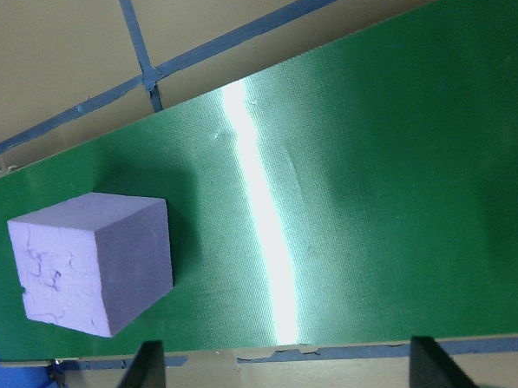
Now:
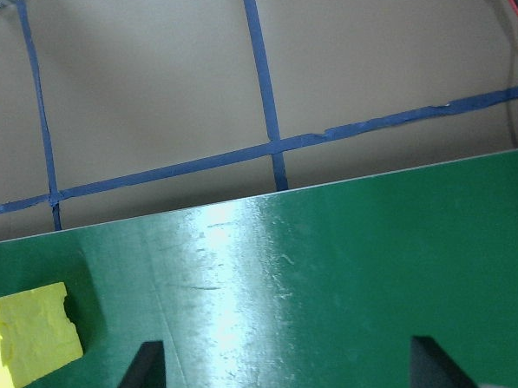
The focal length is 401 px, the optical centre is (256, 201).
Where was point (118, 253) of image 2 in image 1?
[298, 108]
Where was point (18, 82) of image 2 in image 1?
out of view
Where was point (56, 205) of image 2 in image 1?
[154, 88]
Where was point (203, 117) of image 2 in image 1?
out of view
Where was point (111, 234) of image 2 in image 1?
[283, 82]
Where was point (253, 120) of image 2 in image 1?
out of view
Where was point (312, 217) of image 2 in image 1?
out of view
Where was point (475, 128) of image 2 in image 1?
out of view
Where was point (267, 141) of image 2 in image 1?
out of view
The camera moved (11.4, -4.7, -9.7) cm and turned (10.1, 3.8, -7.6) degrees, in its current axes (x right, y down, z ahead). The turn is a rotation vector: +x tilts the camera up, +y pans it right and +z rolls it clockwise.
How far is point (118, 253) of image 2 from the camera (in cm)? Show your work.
Match in image 1: (298, 108)
Lens distortion: small
Without the rotation = (298, 108) rotated by (-10.1, -3.8, 7.6) degrees = (278, 185)
Parallax in x = 278 - 118 = 160 px
Pixels from centre = 278 - 256 = 22 px
Depth = (focal length * move right - pixels from centre * move ahead) / parallax = (401 * 11.4 - 22 * (-9.7)) / 160 = (4571.4 - (-213.4)) / 160 = 4784.8 / 160 = 29.9 cm
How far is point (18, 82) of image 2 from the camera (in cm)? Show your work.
Match in image 1: out of view, so can't triangulate
Estimated depth ~ 42.3 cm
